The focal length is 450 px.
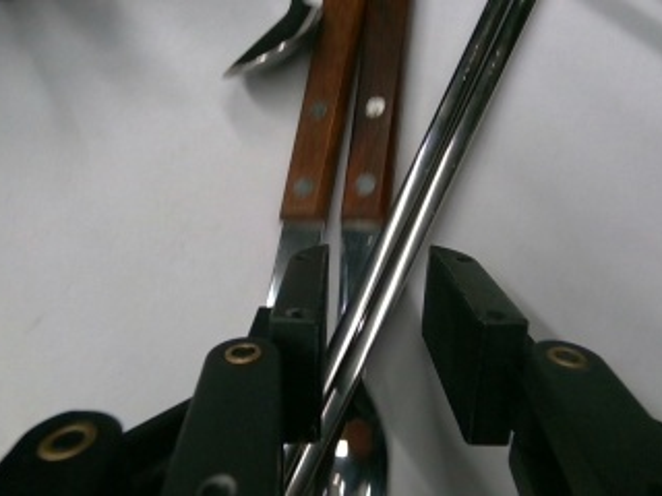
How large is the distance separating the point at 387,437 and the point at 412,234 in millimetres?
53

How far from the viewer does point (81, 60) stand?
0.193 m

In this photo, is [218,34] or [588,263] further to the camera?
[218,34]

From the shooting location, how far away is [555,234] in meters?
0.119

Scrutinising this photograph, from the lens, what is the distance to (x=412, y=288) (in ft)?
0.402

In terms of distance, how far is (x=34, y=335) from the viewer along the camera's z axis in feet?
0.471

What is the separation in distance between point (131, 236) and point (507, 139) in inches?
4.88

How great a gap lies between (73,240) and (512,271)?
0.466ft

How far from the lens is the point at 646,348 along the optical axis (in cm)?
10.5

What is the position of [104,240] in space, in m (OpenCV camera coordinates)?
(-0.077, -0.002, 0.152)

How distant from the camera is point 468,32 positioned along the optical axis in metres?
0.152

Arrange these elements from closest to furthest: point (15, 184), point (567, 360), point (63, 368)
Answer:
point (567, 360) < point (63, 368) < point (15, 184)

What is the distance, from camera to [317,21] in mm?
157

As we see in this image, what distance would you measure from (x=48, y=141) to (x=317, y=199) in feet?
0.402

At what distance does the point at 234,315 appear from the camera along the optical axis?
5.16 inches

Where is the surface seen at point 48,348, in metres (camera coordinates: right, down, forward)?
(-0.089, 0.032, 0.141)

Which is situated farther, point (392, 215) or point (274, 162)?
point (274, 162)

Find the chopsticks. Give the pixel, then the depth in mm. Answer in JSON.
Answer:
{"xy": [454, 135], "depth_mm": 136}
